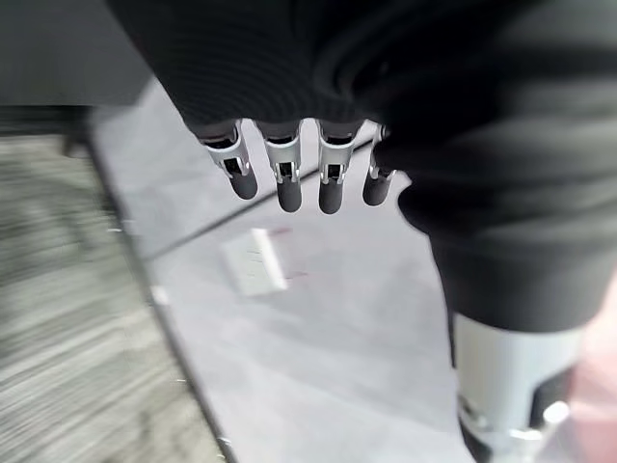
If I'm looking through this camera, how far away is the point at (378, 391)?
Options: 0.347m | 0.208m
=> 0.347m
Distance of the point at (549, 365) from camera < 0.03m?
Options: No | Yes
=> No
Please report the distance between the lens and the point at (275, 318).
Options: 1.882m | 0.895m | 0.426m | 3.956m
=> 0.426m
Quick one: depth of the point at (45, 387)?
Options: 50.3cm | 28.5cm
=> 50.3cm
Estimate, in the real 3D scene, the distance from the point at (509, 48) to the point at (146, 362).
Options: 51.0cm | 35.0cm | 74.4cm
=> 74.4cm
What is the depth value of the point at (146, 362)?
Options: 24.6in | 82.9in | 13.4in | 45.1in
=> 24.6in
